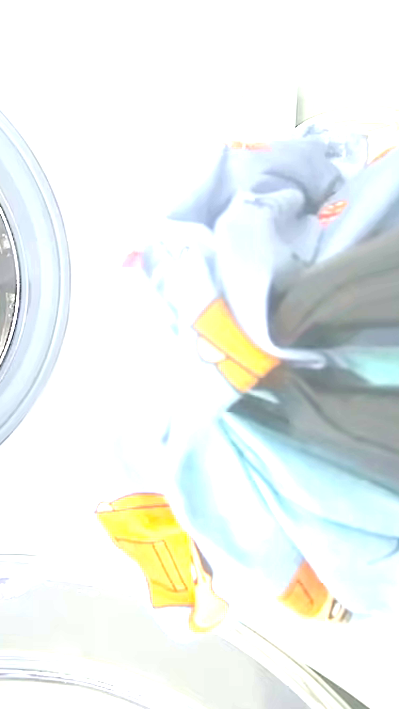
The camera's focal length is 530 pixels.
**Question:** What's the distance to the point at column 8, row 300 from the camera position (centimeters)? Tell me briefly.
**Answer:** Looks like 42.4 cm.

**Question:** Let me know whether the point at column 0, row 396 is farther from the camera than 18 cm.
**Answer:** yes

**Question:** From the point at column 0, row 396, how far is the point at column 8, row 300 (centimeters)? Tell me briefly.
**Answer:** About 8.2 cm, straight-line.

